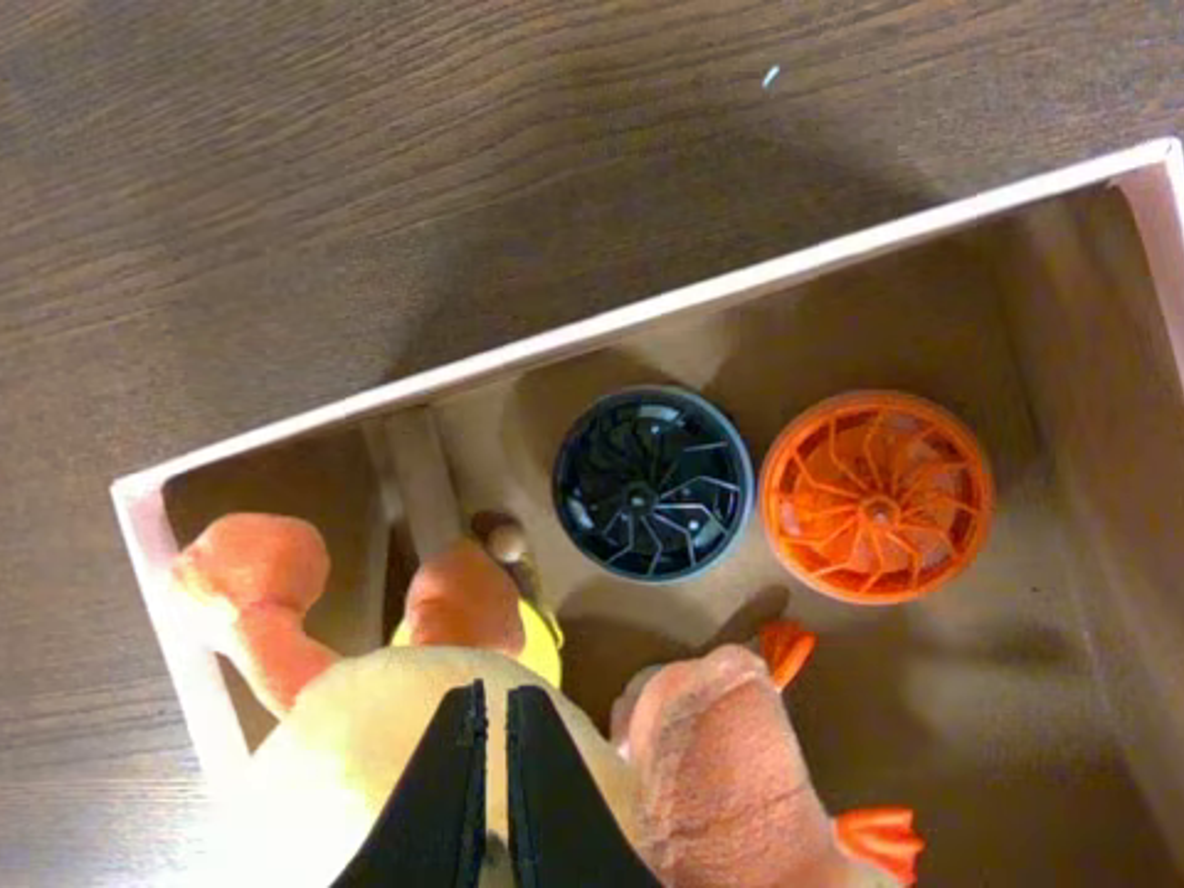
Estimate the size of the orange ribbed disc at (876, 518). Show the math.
Physical span ≈ 5.0 cm
Edges: (876, 393), (876, 603)
Span in the image = 603 − 393 = 210 px
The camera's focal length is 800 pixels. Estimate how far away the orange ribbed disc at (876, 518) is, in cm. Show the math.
Depth = focal length × physical span / span in the image = 800 × 5.0 / 210 = 19.0 cm
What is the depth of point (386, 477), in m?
0.256
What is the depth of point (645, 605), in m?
0.237
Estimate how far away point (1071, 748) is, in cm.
20.4
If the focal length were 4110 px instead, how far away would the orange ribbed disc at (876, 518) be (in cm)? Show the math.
Depth = focal length × physical span / span in the image = 4110 × 5.0 / 210 = 97.9 cm
